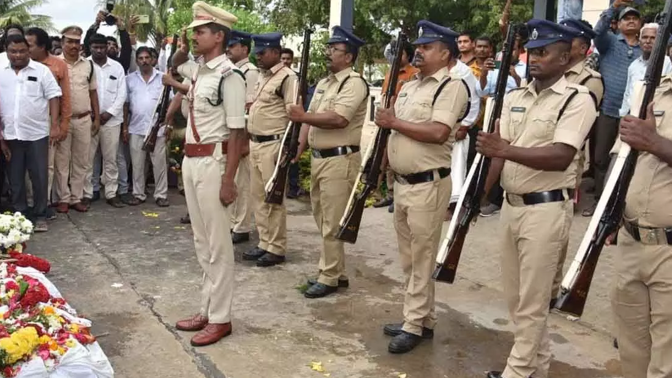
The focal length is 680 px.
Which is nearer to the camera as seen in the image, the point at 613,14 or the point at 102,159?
the point at 613,14

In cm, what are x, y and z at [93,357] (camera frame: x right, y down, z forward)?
(-132, 92, 368)

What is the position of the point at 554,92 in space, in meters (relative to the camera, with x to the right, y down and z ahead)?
(1.15, -0.51, 3.58)

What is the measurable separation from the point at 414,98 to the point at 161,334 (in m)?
2.34

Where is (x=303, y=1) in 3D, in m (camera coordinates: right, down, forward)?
(-1.21, -6.95, 24.98)

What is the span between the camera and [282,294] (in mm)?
5582

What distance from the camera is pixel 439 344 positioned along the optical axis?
15.1 ft

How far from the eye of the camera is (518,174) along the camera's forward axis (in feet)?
12.1

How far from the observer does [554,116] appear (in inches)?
140

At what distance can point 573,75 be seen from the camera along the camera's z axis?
212 inches

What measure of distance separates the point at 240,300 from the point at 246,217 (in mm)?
2042

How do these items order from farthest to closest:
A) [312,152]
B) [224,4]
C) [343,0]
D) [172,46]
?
[224,4] → [343,0] → [172,46] → [312,152]

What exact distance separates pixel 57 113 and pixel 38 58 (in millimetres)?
647

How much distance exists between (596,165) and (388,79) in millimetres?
3260

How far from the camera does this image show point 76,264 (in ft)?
20.3

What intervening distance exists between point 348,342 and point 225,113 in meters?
1.74

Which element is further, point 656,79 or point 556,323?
point 556,323

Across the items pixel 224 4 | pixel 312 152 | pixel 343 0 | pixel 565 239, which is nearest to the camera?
pixel 565 239

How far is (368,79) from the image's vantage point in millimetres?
25399

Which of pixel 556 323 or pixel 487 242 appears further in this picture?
pixel 487 242

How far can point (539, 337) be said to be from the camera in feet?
12.1

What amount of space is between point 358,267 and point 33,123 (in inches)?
151

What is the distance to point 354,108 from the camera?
5411 millimetres
